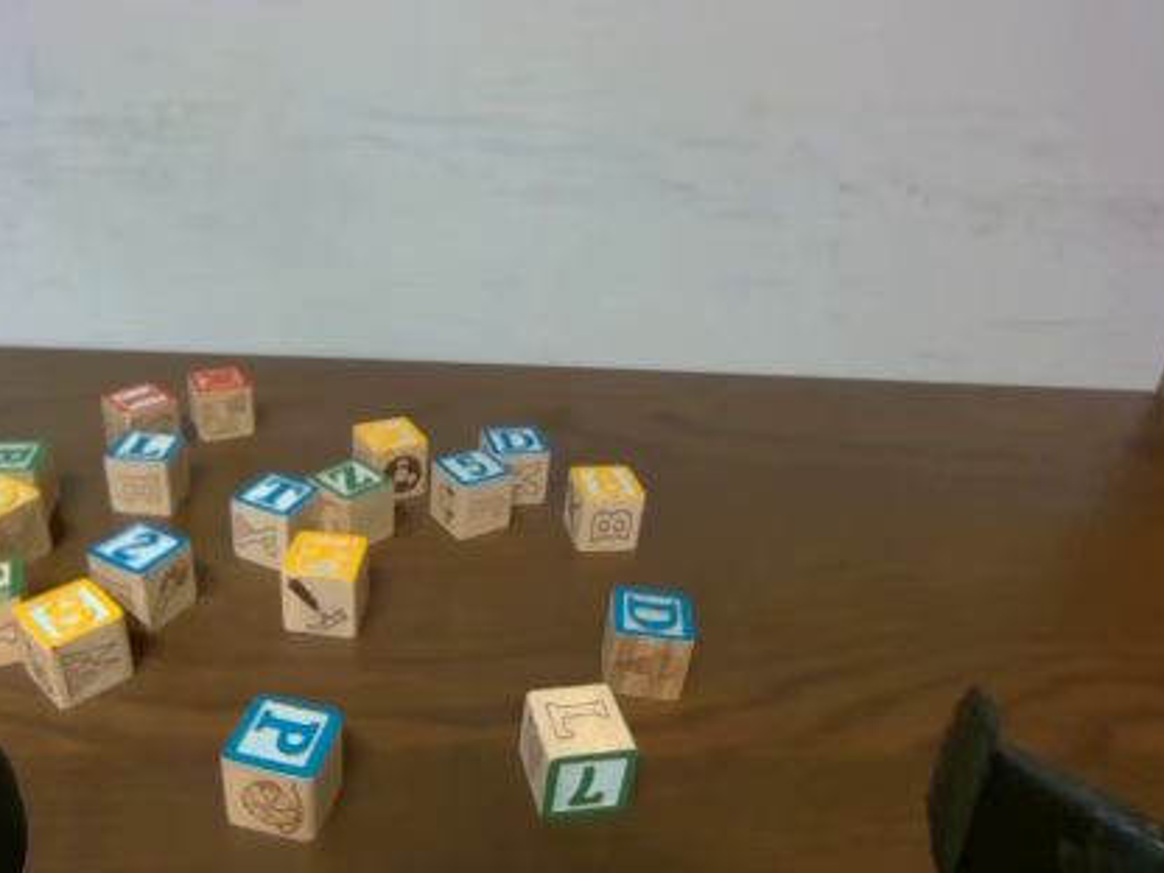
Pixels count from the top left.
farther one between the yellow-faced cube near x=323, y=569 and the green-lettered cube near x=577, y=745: yellow-faced cube
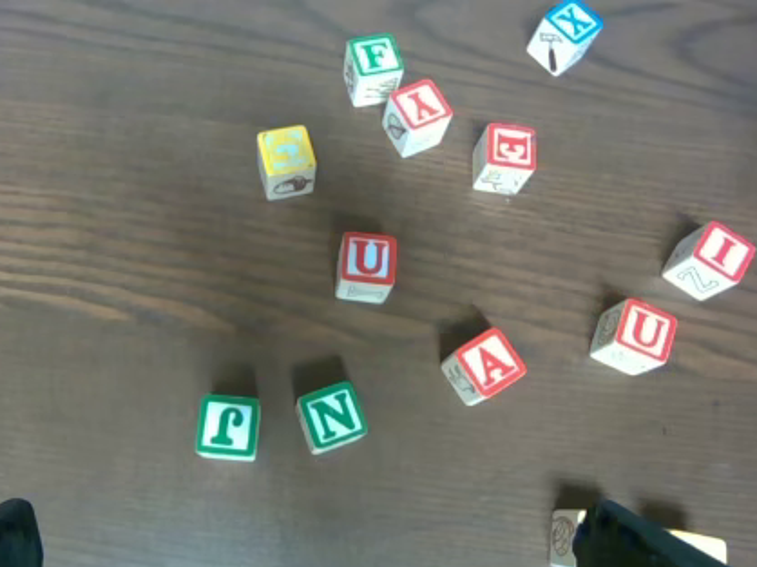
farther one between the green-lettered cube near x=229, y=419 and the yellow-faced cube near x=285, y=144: yellow-faced cube
